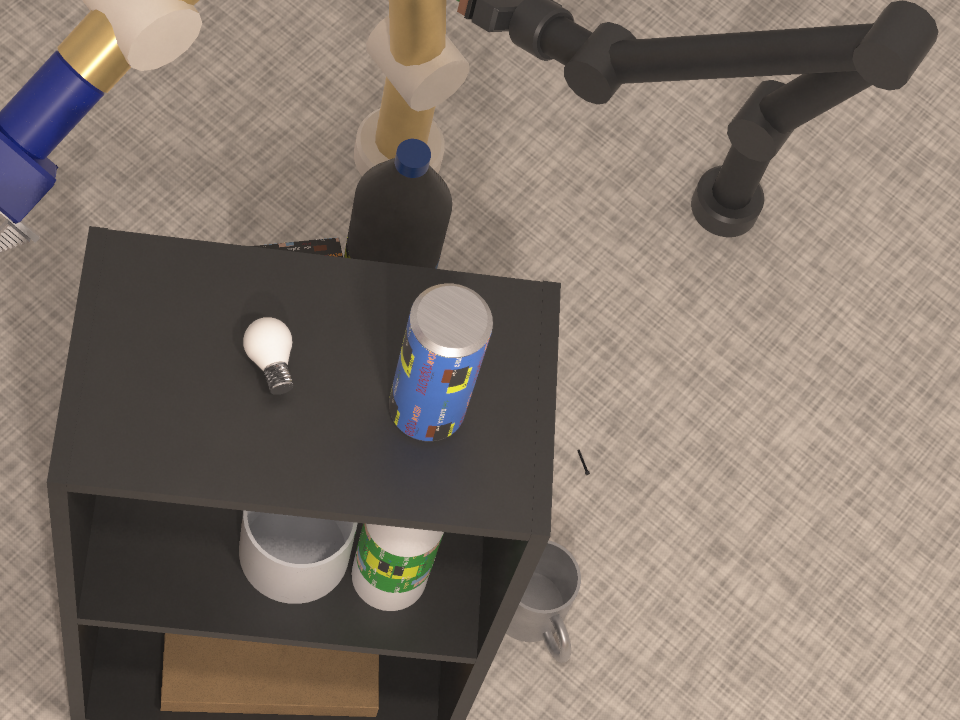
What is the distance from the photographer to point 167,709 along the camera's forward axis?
5.953 feet

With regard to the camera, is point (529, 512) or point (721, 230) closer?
point (529, 512)

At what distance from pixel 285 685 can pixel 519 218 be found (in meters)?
0.571

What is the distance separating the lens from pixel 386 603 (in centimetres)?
160.4

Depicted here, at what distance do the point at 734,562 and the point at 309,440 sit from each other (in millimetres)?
704

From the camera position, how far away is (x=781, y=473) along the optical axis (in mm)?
2031

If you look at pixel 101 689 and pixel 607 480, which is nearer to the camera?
pixel 101 689

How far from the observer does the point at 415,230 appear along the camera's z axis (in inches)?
71.36

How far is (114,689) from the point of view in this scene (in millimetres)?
1822

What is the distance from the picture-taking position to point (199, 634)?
1.596m

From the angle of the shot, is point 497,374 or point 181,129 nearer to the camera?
point 497,374

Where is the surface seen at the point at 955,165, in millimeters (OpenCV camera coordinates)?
(517, -211, 2235)

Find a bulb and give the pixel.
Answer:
(270,352)

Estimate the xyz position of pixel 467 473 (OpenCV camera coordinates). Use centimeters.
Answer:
(-0.9, 7.7, 139.8)

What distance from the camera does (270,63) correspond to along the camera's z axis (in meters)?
2.165

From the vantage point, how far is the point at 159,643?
6.059 feet

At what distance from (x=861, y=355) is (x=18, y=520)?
85.7 centimetres

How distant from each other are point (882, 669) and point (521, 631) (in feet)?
1.154
